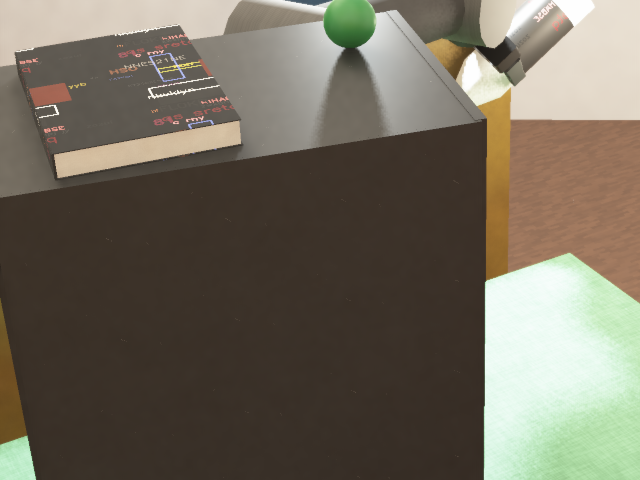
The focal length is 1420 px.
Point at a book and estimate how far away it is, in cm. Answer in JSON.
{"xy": [124, 101], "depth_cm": 127.3}
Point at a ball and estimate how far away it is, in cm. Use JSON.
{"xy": [349, 22], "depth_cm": 138.2}
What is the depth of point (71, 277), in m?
1.23
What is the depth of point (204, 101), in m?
1.26
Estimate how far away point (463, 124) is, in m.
1.25
